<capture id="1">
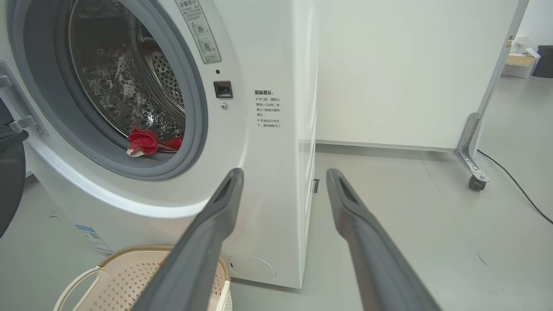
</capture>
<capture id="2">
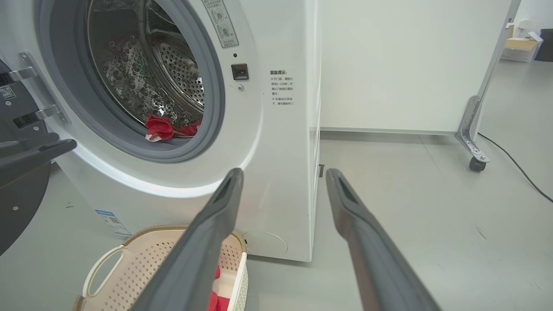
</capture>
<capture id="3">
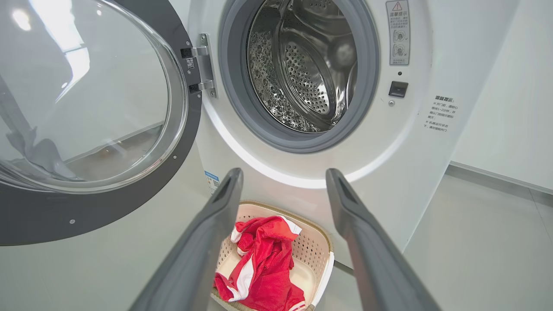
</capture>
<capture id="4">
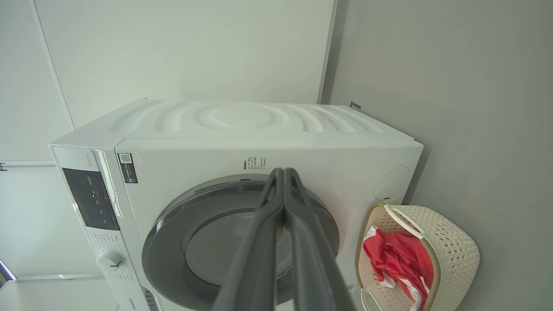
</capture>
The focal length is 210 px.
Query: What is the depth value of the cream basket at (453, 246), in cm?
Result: Roughly 39.1 centimetres.
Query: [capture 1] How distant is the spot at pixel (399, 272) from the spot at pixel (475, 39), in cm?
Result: Roughly 92.7 centimetres.
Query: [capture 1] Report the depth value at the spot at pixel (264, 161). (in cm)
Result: Roughly 29.7 centimetres.
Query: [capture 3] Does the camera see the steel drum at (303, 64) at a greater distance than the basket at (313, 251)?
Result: Yes.
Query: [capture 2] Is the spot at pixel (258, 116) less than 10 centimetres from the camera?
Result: No.
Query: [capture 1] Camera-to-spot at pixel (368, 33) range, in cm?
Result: Roughly 68.5 centimetres.
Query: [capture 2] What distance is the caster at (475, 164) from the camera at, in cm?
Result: Roughly 74.4 centimetres.
